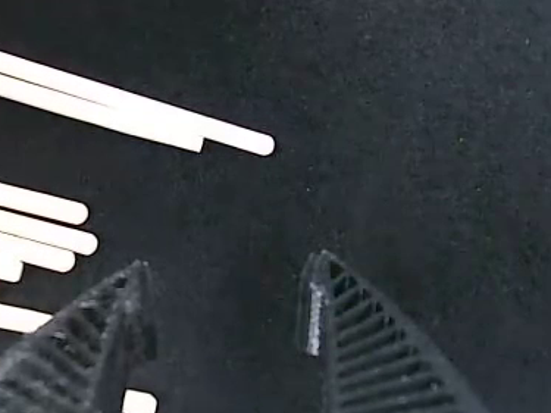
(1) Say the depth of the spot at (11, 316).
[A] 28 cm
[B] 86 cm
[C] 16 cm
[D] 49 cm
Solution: C
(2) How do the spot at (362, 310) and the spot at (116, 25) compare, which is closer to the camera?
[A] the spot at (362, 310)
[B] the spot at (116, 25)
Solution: A
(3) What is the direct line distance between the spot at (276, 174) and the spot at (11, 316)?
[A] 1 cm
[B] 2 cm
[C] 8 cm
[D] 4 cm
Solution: C
